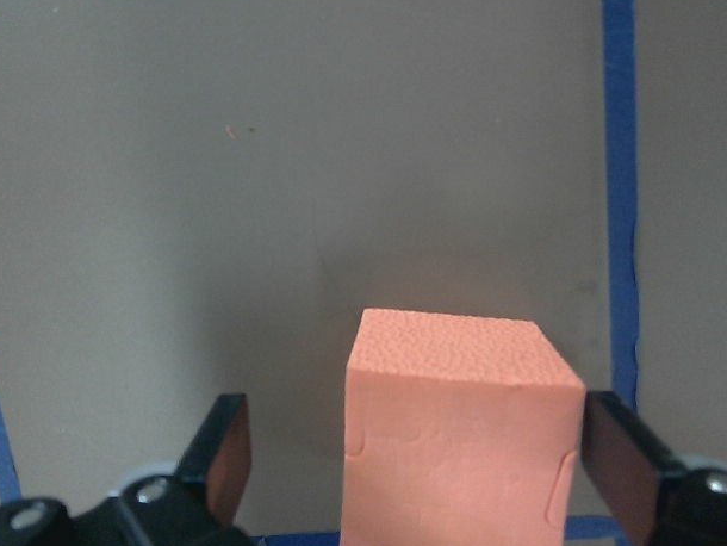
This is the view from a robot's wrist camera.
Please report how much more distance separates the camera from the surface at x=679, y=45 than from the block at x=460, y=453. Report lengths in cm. 3.6 cm
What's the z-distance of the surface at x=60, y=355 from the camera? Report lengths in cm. 21.4 cm
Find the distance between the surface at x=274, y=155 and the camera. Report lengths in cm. 19.3 cm
